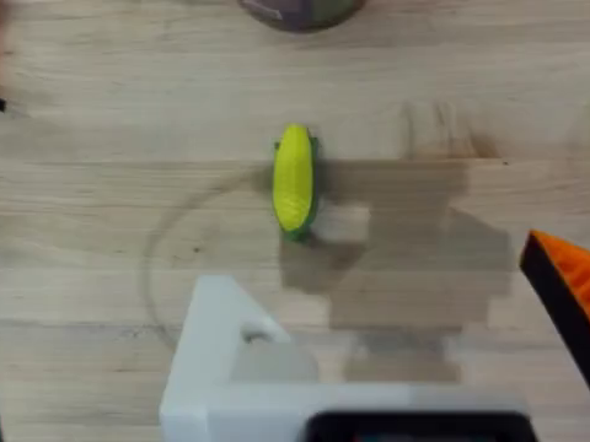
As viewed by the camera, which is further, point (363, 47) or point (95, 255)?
point (95, 255)

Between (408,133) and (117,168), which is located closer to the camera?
(408,133)

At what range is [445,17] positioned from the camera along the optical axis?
0.362 metres

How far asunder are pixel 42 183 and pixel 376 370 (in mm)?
333

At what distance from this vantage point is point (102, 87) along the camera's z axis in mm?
395

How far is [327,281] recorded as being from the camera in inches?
14.88

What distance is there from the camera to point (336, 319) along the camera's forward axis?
0.378 m

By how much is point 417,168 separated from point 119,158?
254mm

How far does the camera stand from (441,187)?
36.5 cm

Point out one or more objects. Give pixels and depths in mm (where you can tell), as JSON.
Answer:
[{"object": "plain white holder", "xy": [232, 356]}, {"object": "vegetable", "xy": [294, 178], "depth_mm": 350}]

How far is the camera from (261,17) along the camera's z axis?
1.243 feet

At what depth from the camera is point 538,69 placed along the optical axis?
0.355 meters

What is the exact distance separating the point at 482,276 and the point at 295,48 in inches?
9.66

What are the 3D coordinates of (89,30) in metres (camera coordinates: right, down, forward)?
(-0.177, -0.164, 0.395)

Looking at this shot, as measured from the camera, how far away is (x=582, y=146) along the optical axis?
1.155 feet

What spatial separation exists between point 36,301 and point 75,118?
16.6 centimetres

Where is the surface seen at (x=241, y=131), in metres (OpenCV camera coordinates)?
(-0.045, -0.075, 0.382)
